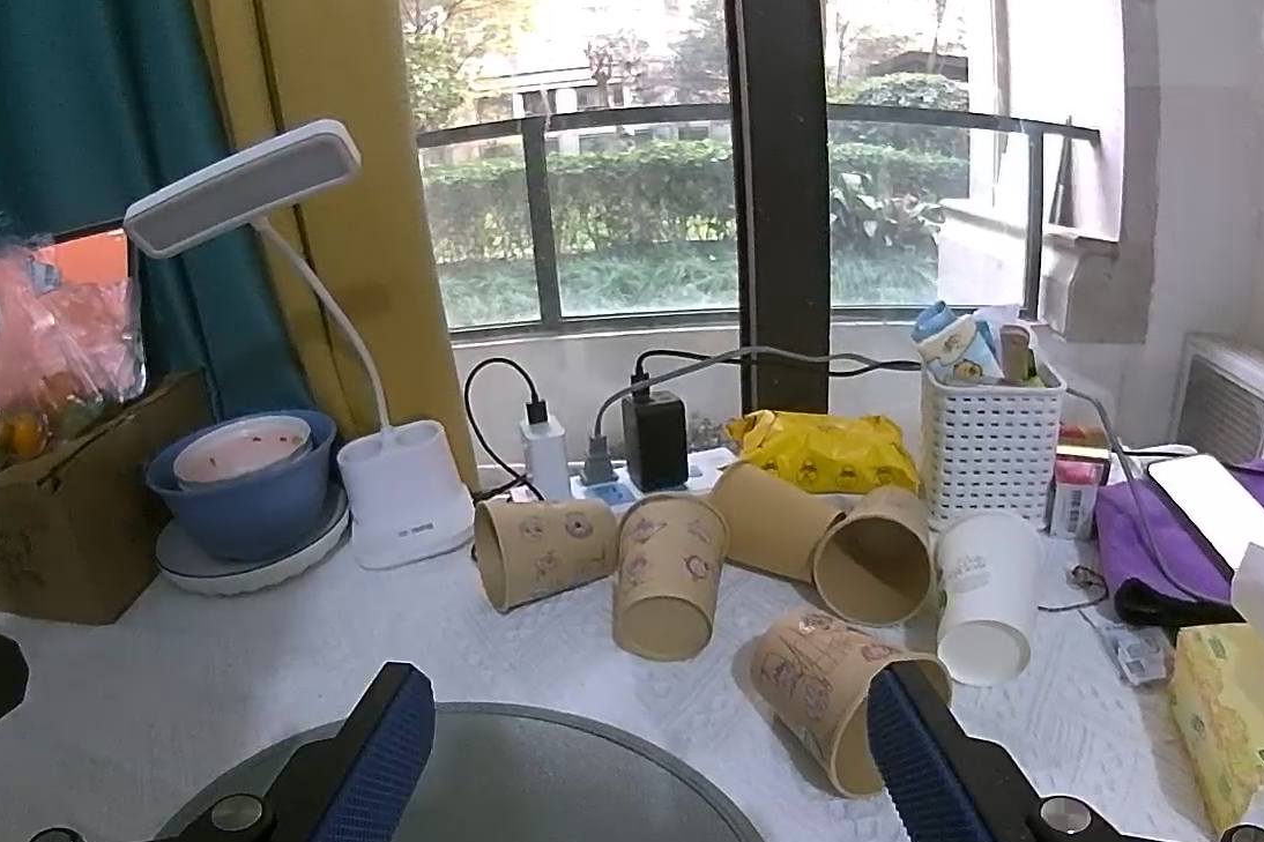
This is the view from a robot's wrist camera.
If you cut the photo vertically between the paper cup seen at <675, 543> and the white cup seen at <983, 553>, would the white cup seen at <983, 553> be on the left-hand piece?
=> no
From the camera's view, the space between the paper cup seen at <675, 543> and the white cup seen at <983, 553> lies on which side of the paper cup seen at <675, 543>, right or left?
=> right
